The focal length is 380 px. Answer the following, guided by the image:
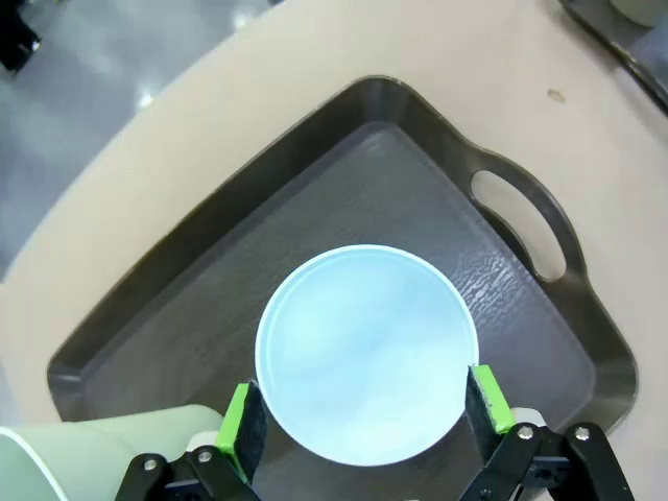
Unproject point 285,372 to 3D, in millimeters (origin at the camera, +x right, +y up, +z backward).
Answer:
(-28, -52, -190)

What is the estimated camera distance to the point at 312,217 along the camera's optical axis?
25.2cm

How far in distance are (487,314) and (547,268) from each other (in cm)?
5.0

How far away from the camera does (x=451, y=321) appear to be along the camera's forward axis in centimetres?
17.6

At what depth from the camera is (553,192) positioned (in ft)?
0.745

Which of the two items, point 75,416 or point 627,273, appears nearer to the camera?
point 627,273

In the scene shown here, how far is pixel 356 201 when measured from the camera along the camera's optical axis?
24.8cm

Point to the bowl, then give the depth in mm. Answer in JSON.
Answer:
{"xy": [365, 351], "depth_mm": 189}

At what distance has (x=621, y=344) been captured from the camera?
0.188 meters

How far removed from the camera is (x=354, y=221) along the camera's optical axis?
0.247 meters

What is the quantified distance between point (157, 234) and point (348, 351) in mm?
183

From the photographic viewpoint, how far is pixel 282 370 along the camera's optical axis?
0.190 meters

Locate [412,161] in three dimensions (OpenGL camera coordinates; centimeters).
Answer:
(4.9, 7.4, -24.5)

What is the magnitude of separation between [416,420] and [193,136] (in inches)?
10.38

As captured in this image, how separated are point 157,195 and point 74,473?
0.226 meters

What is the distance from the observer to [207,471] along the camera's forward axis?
0.086m

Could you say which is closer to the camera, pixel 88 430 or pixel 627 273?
pixel 88 430
